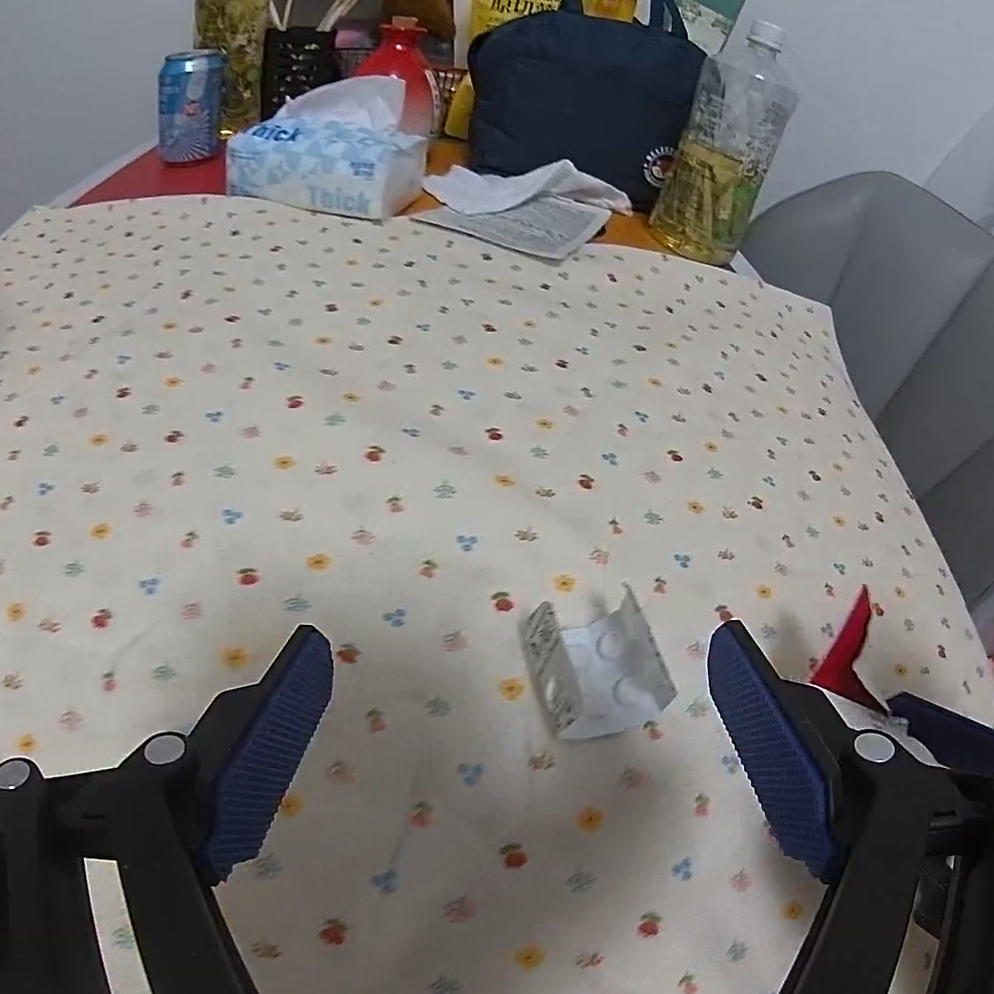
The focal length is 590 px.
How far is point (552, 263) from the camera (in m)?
0.39
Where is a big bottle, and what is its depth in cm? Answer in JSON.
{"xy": [723, 152], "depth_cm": 41.2}
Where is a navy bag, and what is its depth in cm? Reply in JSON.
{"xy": [584, 105], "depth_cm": 45.1}
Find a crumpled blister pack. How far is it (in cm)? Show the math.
Pixel: (594, 673)
Opposite edges: (533, 686), (654, 642)
Size in the image = sqrt((654 - 533)**2 + (686 - 642)**2) = 129 px
Real size ~ 4.1 cm
Distance from the camera = focal length * real size / size in the image = 590 * 4.1 / 129 = 18.8 cm
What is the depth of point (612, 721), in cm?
17.2
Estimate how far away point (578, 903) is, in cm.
13.3
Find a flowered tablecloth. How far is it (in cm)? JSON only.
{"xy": [364, 438], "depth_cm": 23.7}
